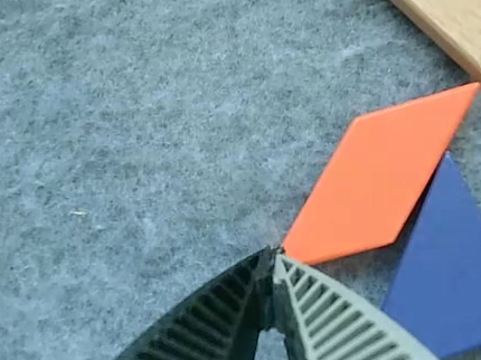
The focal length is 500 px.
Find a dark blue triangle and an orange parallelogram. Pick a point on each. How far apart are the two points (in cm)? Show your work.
Dark blue triangle: at (452, 295), depth: about 12.4 cm
Orange parallelogram: at (376, 177), depth: about 13.2 cm
Gap in the image plane: about 3.4 cm
Depth gap = 13.2 - 12.4 = 0.8 cm
Total distance = sqrt(gap in the image plane^2 + depth gap^2) = sqrt(3.4^2 + 0.8^2) = 3.5 cm
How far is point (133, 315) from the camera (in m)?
0.149
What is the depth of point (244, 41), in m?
0.156
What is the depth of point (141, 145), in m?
0.157
